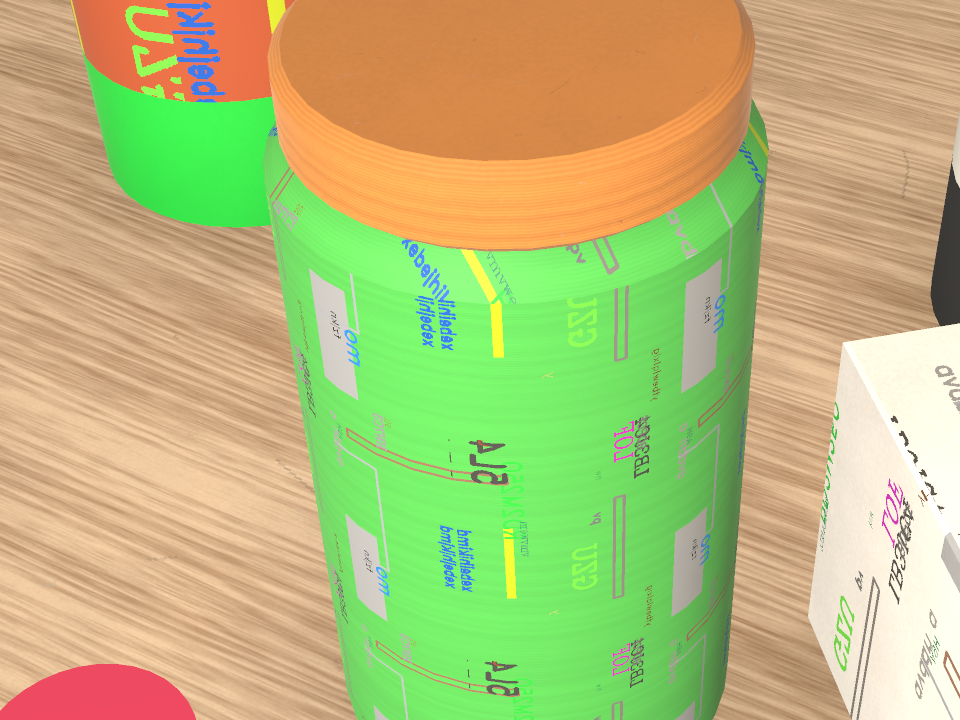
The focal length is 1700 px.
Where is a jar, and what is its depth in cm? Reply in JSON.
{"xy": [522, 342], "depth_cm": 23.4}
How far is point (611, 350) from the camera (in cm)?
23.8
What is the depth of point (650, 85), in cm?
23.1
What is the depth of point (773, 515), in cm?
37.2
